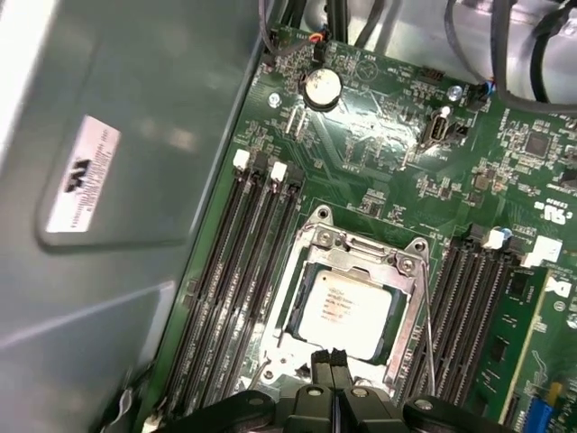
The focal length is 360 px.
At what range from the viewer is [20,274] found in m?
0.081

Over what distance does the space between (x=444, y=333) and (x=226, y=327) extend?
0.118 meters

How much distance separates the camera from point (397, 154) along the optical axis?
198 millimetres

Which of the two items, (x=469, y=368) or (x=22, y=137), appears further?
(x=469, y=368)

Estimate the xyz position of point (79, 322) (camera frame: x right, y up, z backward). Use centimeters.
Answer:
(-6.8, -3.2, -11.6)

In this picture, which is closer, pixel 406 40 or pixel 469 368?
pixel 469 368

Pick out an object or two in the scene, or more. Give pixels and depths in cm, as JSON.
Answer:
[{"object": "cpu cover", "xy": [365, 252], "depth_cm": 19.1}]

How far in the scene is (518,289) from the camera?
176mm

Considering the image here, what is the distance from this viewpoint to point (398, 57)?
214 millimetres

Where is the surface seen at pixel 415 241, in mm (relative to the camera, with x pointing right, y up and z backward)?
(70, -10, -196)

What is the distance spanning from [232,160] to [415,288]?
0.123 m

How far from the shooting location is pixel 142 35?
9.7cm

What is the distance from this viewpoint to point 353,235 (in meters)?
0.193

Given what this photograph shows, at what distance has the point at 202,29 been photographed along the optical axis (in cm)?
13.1

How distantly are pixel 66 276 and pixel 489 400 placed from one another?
0.618 ft

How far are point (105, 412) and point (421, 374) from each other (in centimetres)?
16.0

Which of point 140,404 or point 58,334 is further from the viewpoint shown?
point 140,404

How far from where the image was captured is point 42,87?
0.229 feet
